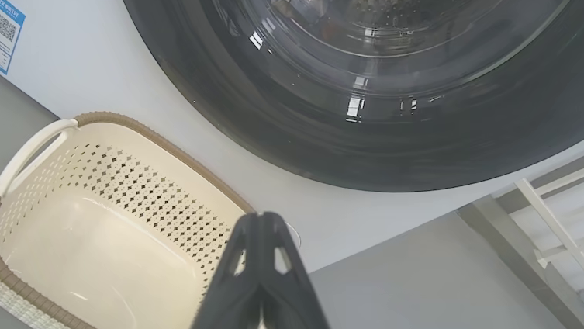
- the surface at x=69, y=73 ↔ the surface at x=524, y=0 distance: 46.6 cm
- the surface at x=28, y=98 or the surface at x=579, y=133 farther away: the surface at x=28, y=98
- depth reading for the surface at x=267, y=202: 51.0 cm
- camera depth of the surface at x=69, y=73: 42.5 cm
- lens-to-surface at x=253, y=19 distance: 34.7 cm
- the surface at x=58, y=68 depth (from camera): 42.4 cm
